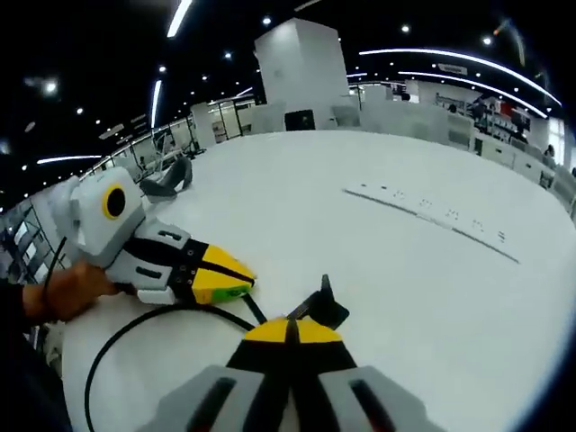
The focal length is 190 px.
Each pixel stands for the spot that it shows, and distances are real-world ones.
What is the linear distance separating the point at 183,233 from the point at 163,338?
104 millimetres

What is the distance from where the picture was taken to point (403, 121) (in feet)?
4.923

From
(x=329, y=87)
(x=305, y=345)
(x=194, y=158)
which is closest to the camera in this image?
(x=305, y=345)

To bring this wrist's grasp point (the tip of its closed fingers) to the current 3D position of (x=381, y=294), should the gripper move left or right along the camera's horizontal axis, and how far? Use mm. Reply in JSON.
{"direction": "right", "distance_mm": 61}

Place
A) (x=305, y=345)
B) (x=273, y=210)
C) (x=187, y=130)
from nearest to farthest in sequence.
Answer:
(x=305, y=345) → (x=273, y=210) → (x=187, y=130)

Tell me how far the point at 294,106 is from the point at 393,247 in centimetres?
289.5

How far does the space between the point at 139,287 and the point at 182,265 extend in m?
0.044

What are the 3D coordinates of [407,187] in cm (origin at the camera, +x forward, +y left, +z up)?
(25.9, -18.9, 6.7)

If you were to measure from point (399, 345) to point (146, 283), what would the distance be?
19.0 cm

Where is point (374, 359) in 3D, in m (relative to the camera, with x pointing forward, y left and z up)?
(0.092, -0.055, -0.084)

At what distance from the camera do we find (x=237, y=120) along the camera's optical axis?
5.168 meters

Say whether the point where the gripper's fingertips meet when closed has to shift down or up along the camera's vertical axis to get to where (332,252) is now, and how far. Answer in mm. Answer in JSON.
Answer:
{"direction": "up", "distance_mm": 33}

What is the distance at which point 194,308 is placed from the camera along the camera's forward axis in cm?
15.0

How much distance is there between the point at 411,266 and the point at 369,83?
19.956ft

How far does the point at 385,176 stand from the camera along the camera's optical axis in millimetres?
302

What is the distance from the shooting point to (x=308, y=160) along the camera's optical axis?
44.3cm

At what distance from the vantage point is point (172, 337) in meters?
0.123

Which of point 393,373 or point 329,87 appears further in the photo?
point 329,87

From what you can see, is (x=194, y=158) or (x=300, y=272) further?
(x=194, y=158)

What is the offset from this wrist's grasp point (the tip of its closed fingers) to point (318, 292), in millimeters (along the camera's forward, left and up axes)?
(18, -11, 5)

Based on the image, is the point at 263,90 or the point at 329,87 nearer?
the point at 329,87

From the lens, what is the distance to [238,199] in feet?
1.069

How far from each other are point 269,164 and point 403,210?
14.22 inches

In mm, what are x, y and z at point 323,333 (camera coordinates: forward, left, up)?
(84, -17, -52)

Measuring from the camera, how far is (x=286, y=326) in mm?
99

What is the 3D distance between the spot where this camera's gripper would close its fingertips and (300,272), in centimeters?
4.4

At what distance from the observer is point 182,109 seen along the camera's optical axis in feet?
14.574
